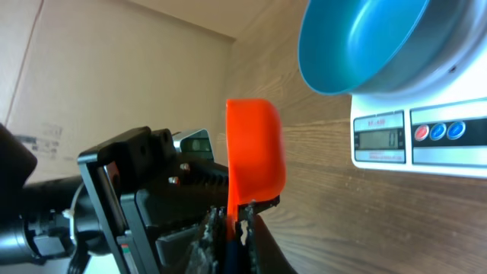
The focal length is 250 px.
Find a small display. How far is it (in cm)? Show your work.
Position in the image: (376, 140)
Edges: (360, 138), (397, 138)
Apparent span = 397 - 360 = 37 px
Actual span ≈ 4.4 cm
Depth = focal length · actual span / apparent span = 250 · 4.4 / 37 = 29.7 cm
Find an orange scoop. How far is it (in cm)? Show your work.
Position in the image: (254, 133)
Edges: (255, 99), (256, 201)
Apparent span = √((256 - 255)² + (201 - 99)²) = 102 px
Actual span ≈ 4.7 cm
Depth = focal length · actual span / apparent span = 250 · 4.7 / 102 = 11.5 cm
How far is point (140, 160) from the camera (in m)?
0.154
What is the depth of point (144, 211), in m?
0.131
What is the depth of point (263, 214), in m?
0.537
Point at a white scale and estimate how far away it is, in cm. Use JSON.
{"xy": [418, 125], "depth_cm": 24.1}
